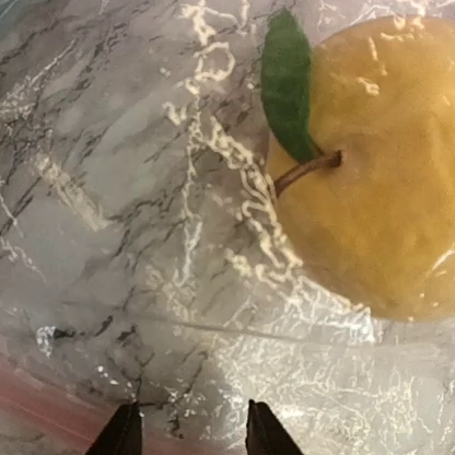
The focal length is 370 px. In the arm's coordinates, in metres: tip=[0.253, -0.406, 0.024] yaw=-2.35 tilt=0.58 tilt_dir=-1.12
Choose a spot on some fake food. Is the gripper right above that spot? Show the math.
Fake food: pixel (403, 165)
Where the gripper would land: (186, 405)
Error right in the image ≈ 0.035 m
Error up in the image ≈ 0.060 m
Image right, in the arm's axes = (cos(yaw), sin(yaw)) = (cos(-2.35), sin(-2.35)) = (-0.703, -0.711)
Image up, in the arm's axes = (-sin(yaw), cos(yaw)) = (0.711, -0.703)
Move = error right × image right + error up × image up = 0.035 × (-0.703, -0.711) + 0.060 × (0.711, -0.703) = (0.018, -0.067) m
Goal = tip + move = (0.253, -0.406) + (0.018, -0.067) = (0.271, -0.473) m
Distance to move = √(0.018² + (-0.067)²) = 0.069 m
Lined up (within 0.02 m)? 0.069 ≥ 0.02, so no
